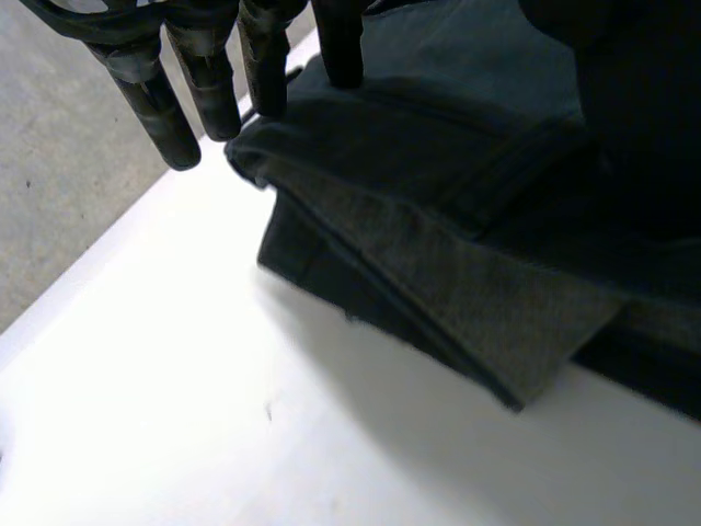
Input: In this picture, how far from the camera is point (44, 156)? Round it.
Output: The distance from the camera to point (44, 156) is 52 centimeters.
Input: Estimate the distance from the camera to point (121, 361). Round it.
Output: Judging by eye, point (121, 361) is 35 centimeters from the camera.
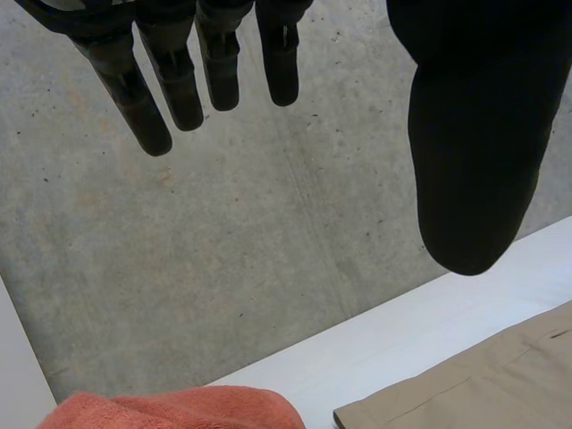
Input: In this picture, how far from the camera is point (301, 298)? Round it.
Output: The distance from the camera to point (301, 298) is 72 centimeters.
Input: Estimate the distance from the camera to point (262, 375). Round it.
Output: Judging by eye, point (262, 375) is 64 centimeters from the camera.
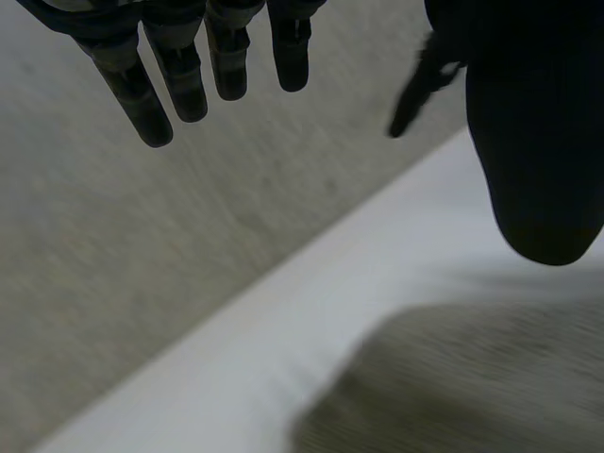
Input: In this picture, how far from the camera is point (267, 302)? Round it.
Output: The distance from the camera to point (267, 302) is 59 centimeters.
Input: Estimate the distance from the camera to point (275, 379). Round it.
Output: Judging by eye, point (275, 379) is 39 centimeters from the camera.
